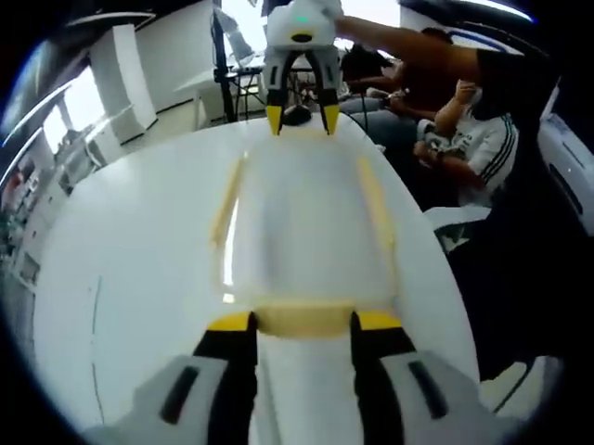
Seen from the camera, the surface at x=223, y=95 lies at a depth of 59.9 cm.
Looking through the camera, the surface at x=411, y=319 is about 17.9 cm away.
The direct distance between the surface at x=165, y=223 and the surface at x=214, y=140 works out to 26.2 cm.
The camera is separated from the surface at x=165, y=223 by 27.1 cm.
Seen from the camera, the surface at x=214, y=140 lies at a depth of 42.9 cm.
